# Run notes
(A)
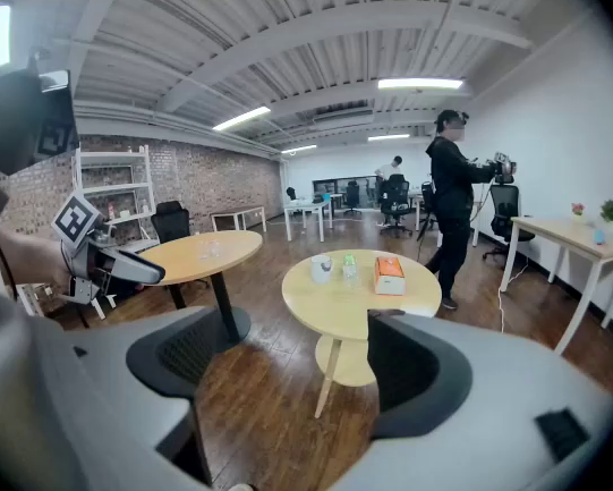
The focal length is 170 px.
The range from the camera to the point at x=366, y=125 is 4.1 m.
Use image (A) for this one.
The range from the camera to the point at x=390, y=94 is 2.4 m.
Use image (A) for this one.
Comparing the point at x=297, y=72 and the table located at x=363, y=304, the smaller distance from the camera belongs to the table located at x=363, y=304.
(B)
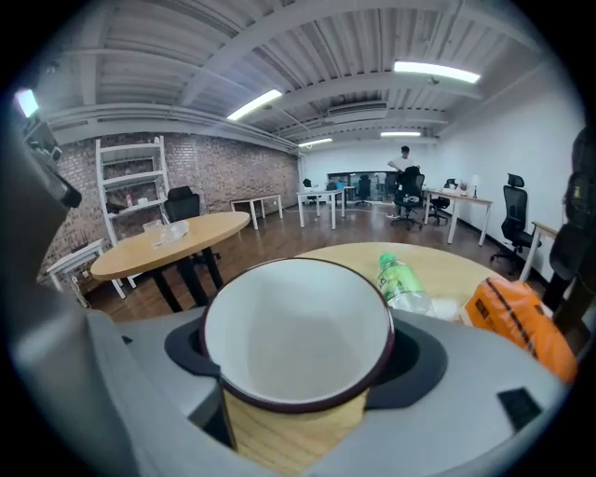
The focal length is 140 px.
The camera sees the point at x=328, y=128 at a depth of 3.8 m.
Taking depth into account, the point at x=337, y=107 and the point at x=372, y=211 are 3.0 m apart.
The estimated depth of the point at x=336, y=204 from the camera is 5.3 m.
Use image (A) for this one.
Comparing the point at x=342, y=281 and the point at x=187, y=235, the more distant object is the point at x=187, y=235.
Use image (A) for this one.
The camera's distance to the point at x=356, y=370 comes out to 0.7 m.
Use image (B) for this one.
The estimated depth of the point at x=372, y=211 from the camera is 3.9 m.
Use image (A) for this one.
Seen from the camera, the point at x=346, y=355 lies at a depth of 0.8 m.
